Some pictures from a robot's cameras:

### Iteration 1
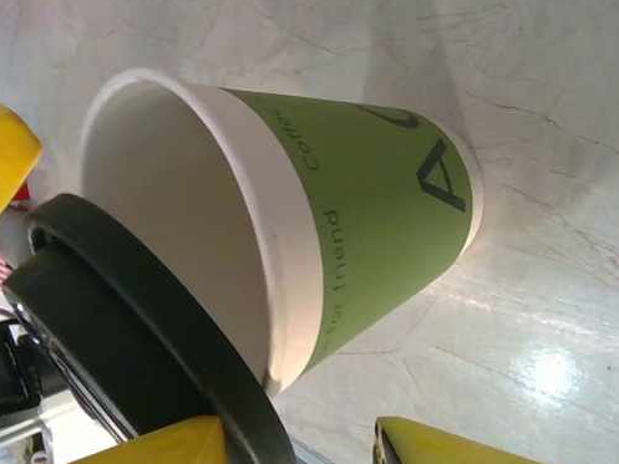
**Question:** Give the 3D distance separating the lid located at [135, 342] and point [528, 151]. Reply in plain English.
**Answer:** Best guess: 5.2 inches.


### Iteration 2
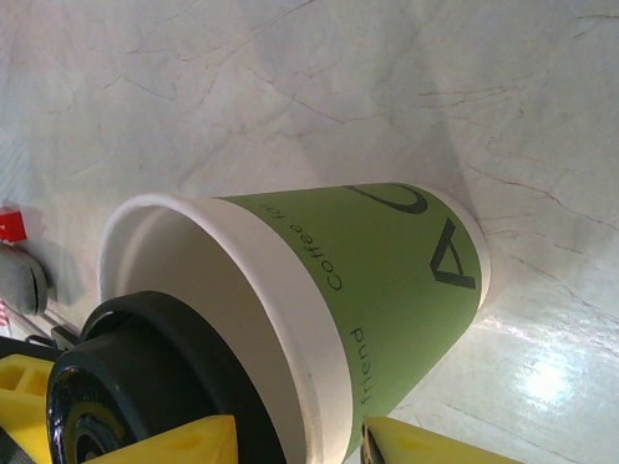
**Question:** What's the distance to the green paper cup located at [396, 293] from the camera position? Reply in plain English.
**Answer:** The depth is 4.6 inches.

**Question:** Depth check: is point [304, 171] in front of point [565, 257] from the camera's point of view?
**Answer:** No.

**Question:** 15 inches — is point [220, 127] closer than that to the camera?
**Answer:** Yes.


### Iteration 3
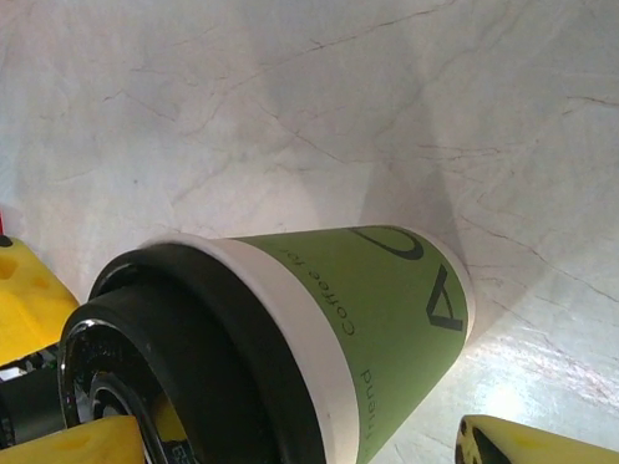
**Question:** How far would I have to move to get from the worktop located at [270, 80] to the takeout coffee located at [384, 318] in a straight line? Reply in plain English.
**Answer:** They're about 5.9 inches apart.

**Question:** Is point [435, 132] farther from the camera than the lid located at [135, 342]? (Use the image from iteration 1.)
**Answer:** Yes.

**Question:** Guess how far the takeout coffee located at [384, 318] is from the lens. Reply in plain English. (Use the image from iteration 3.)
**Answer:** It's about 5.0 inches away.

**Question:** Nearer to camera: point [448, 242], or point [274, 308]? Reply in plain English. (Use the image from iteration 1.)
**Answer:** Point [274, 308].

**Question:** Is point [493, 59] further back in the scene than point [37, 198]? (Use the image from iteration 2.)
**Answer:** No.

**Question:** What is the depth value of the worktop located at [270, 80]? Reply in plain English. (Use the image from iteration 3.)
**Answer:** Roughly 9.3 inches from the viewpoint.

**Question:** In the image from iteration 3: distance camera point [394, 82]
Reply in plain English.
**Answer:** 7.7 inches, roughly.

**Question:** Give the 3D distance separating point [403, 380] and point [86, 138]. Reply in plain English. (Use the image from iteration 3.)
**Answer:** Just about 12.8 inches.

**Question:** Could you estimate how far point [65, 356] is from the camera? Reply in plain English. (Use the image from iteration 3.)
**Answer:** 4.6 inches.

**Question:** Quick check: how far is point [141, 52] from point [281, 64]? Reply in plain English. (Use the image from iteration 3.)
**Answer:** Roughly 4.7 inches in a straight line.

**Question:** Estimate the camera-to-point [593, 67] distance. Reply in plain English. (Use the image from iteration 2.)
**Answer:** Point [593, 67] sits about 5.6 inches away.

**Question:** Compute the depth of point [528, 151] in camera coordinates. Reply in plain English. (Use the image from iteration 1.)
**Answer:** Close to 6.2 inches.

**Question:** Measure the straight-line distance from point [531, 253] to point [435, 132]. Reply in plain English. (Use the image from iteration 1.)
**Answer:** Estimated: 2.0 inches.

